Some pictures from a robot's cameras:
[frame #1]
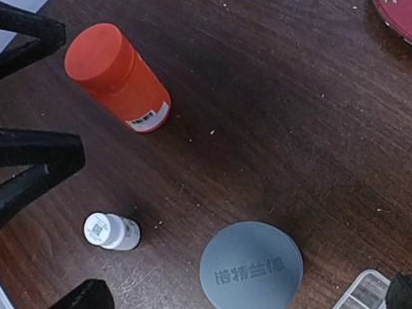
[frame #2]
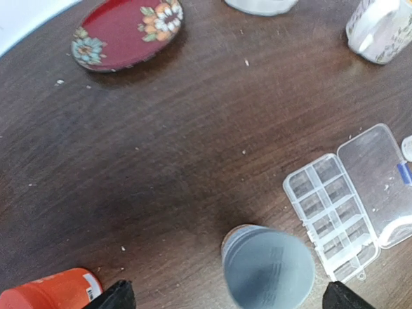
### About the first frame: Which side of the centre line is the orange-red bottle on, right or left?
left

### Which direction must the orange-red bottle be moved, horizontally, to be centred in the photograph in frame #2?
right

